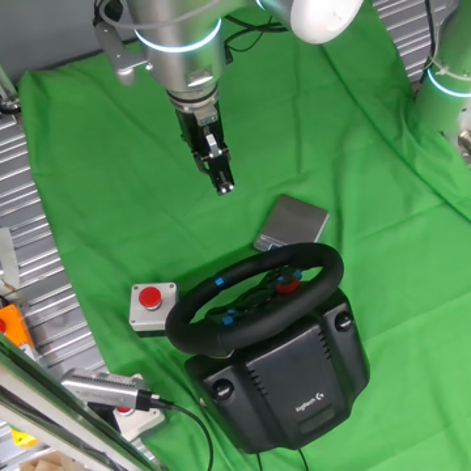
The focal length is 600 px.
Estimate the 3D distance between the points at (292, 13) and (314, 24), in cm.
2.5
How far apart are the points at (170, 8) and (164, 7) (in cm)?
0.7
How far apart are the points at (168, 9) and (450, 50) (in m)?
0.55
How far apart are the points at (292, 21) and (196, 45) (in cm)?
12.2
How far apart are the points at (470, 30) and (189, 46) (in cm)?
49.1
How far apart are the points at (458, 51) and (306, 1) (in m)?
0.47
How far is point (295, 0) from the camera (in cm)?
61.2
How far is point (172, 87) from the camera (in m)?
0.73
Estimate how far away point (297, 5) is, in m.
0.61
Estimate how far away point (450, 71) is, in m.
1.04
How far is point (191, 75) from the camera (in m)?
0.71
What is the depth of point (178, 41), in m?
0.66
